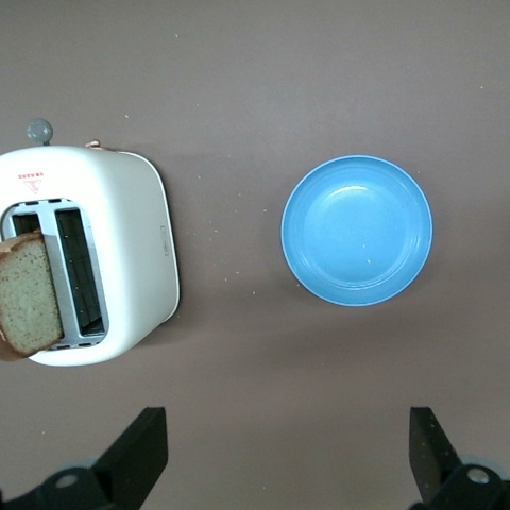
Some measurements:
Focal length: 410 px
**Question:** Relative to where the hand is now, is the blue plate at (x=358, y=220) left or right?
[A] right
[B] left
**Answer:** A

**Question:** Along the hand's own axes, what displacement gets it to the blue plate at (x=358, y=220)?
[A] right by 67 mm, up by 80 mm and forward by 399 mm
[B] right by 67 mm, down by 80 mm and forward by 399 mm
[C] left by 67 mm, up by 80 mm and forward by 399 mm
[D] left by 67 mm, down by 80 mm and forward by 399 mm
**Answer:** A

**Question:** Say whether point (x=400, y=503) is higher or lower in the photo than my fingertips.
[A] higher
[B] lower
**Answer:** B

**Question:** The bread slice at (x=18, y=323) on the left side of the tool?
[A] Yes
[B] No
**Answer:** A

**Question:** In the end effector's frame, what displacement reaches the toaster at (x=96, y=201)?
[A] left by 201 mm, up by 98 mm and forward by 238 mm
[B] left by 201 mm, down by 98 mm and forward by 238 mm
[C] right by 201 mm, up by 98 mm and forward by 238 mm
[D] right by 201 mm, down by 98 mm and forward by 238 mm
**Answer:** A

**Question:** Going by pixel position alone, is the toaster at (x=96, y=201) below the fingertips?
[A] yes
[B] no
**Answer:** B

